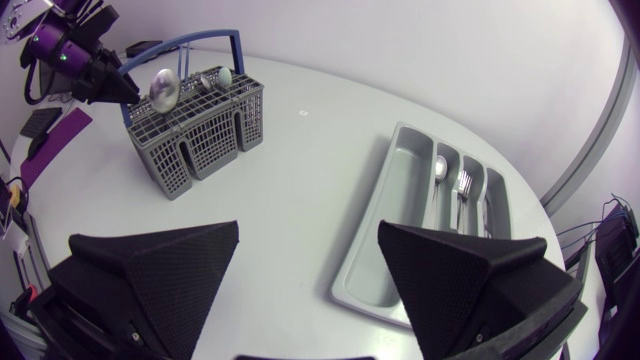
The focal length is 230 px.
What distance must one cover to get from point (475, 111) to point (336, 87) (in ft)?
1.510

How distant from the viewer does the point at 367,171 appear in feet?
1.338

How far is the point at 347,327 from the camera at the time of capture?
0.224m

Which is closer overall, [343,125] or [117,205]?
[117,205]

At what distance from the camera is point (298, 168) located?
0.396 meters

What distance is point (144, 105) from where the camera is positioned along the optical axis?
28.3cm

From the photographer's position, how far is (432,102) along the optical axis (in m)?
0.629

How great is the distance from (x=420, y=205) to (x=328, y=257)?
164 mm

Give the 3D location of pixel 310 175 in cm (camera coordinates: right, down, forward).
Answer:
(-0.1, 1.2, 38.6)

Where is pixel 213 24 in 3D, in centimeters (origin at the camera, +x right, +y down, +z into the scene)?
(-39.1, -57.8, 71.9)

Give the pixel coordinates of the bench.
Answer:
[301,201]

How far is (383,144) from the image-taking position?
0.469m

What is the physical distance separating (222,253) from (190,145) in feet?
0.875

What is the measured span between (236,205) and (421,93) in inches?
24.46

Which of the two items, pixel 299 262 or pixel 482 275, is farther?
pixel 299 262

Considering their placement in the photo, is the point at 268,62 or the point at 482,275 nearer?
the point at 482,275

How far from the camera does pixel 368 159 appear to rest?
431mm

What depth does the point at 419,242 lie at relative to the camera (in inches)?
2.67
